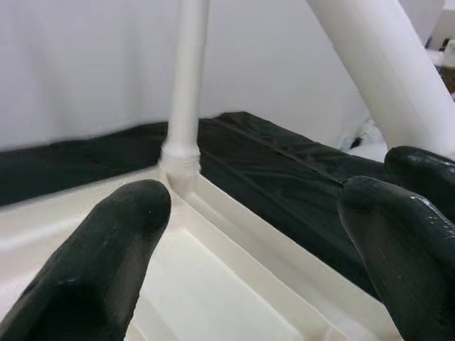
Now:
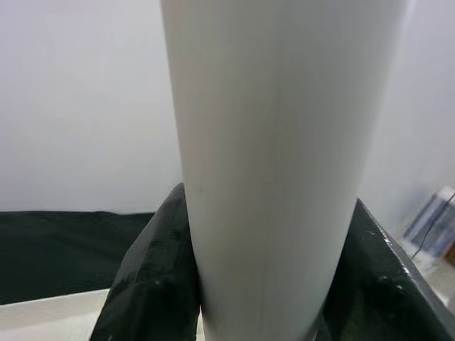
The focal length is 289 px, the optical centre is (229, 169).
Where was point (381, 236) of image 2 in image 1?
on the gripper
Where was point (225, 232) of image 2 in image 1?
out of view
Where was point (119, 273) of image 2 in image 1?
on the gripper
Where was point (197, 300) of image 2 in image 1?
on the gripper
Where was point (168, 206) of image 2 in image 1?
on the gripper
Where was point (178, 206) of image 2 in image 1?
on the gripper
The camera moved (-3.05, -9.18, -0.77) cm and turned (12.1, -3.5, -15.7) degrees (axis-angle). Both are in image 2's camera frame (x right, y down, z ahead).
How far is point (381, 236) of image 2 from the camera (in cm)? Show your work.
Same point in image 1: it moves with the camera, so can't triangulate
Estimated depth ~ 6.2 cm
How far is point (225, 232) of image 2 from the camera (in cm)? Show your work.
Same point in image 1: out of view, so can't triangulate
Estimated depth ~ 5.7 cm
